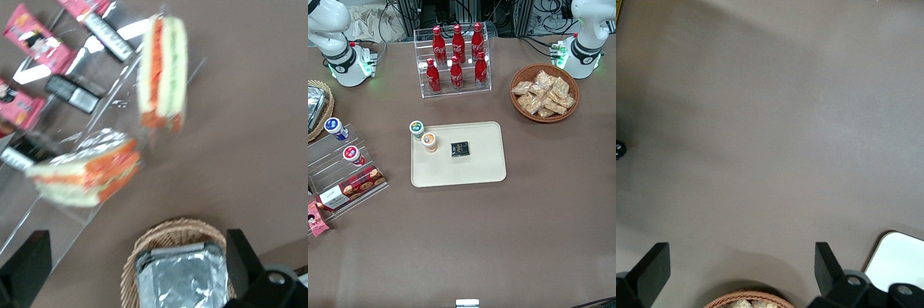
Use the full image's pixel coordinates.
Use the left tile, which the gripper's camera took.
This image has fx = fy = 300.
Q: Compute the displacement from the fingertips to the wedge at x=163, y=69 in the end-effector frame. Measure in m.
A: In the end effector's own frame, reaching the wedge at x=163, y=69 takes a move of 0.012 m to the right, 0.094 m up and 0.193 m forward.
